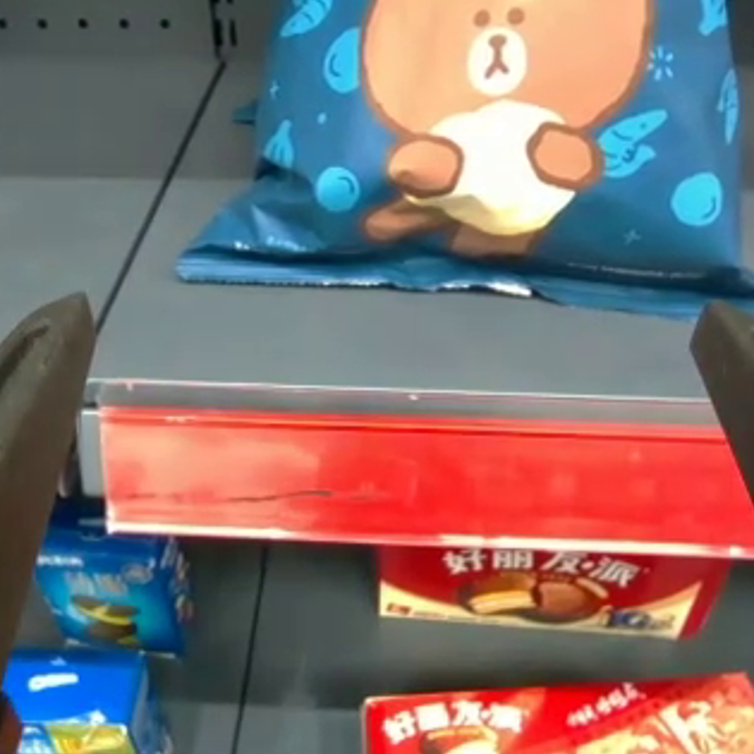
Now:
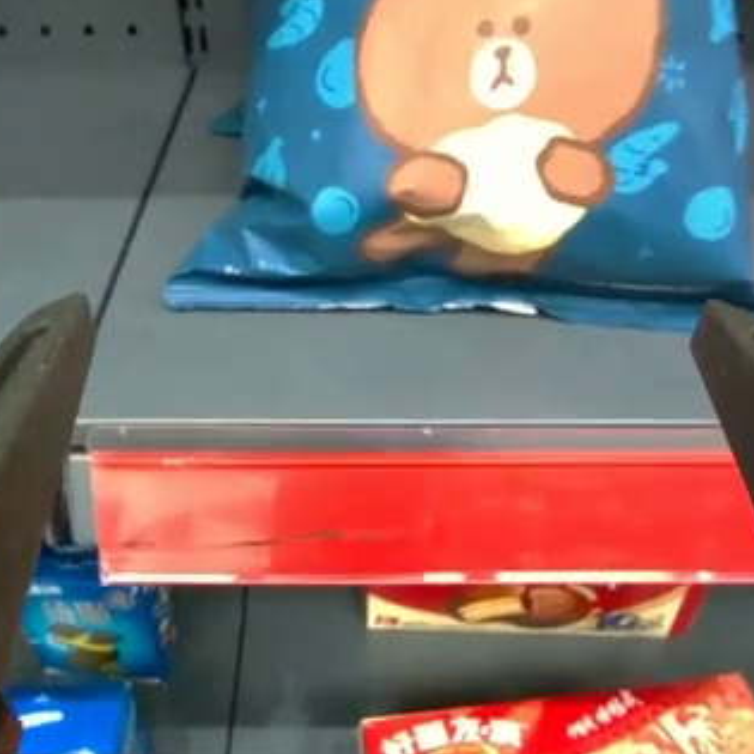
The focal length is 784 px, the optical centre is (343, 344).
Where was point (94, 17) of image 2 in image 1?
[129, 11]
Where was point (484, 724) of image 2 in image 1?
[485, 708]
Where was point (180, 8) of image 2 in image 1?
[211, 3]
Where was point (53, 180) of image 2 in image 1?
[82, 162]
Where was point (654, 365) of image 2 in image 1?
[642, 346]
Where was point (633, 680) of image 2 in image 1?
[638, 676]
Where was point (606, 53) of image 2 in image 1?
[599, 44]
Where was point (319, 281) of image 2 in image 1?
[324, 258]
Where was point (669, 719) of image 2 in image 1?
[670, 713]
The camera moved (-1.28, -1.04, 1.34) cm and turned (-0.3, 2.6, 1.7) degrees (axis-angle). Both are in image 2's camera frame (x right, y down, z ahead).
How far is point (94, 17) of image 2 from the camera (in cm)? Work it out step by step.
In image 1: (129, 11)
Lens distortion: small
Corrected for the turn = (129, 11) rotated by (0.3, -2.6, -1.7) degrees = (80, 9)
Parallax in x = 80 - 94 = -14 px
Pixels from centre = 80 - 343 = -263 px
Depth = (focal length * move right - pixels from centre * move ahead) / parallax = (784 * (-1.28) - (-263) * 1.34) / (-14) = (-1003.52 - (-352.42)) / (-14) = -651.1 / (-14) = 46.5 cm
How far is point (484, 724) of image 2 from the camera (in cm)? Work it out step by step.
In image 1: (485, 708)
Lens distortion: small
Corrected for the turn = (485, 708) rotated by (0.3, -2.6, -1.7) degrees = (459, 697)
Parallax in y = 697 - 724 = -27 px
Pixels from centre = 697 - 344 = 353 px
Depth = (focal length * move down - pixels from centre * move ahead) / parallax = (784 * (-1.04) - 353 * 1.34) / (-27) = (-815.36 - 473.02) / (-27) = -1288.38 / (-27) = 47.7 cm
